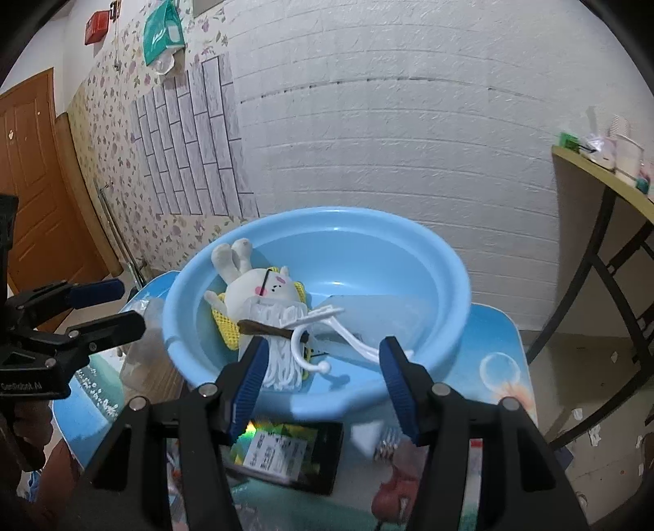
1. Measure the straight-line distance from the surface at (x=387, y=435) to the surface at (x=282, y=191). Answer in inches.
28.6 inches.
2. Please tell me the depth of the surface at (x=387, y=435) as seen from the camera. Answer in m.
0.144 metres.
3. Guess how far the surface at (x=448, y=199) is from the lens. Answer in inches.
22.9 inches.
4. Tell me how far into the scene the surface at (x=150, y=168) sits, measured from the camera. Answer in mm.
858 millimetres.
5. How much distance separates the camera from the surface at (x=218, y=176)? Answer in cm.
78.2 centimetres.
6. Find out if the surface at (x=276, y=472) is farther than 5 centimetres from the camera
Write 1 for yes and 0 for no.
1
